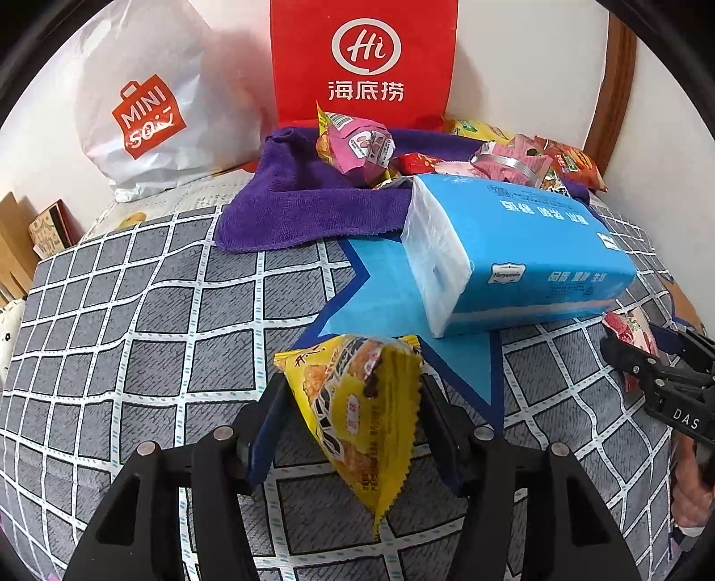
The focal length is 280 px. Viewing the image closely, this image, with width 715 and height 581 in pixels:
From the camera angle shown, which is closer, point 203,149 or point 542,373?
point 542,373

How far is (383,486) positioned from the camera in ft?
0.25

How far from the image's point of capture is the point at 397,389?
8.0 cm

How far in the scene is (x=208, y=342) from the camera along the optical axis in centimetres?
13.6

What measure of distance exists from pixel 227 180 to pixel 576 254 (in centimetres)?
33.3

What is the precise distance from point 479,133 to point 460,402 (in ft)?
1.32

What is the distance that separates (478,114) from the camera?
37.3cm

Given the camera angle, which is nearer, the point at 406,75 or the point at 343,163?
the point at 343,163

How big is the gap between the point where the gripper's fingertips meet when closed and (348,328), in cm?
2.8

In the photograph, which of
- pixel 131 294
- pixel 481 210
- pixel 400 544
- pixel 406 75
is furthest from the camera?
pixel 406 75

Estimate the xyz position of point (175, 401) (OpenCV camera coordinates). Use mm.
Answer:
(-89, 46, 112)

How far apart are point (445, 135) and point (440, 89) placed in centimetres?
6.8

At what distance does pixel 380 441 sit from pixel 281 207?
149 millimetres

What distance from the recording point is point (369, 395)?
78 millimetres

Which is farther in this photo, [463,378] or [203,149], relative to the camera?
[203,149]

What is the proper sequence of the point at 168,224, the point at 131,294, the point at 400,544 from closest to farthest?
the point at 400,544
the point at 131,294
the point at 168,224

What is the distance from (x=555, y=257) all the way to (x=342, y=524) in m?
0.15

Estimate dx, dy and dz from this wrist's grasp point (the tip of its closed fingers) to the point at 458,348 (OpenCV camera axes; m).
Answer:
(0.057, -0.014, 0.008)

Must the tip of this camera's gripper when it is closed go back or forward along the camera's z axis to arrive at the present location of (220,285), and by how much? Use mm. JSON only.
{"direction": "forward", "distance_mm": 32}

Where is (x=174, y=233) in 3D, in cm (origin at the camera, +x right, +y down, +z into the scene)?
(-15.0, -6.5, 19.1)

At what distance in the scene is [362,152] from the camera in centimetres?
18.5

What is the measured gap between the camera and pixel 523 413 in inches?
4.44

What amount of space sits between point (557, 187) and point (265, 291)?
0.30 metres

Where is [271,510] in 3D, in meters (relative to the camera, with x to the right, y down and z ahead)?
(-0.032, 0.079, 0.085)

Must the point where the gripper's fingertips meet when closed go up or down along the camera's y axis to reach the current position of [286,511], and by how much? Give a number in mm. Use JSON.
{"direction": "down", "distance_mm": 45}

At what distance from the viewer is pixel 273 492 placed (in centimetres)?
9.0

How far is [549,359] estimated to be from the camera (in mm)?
132
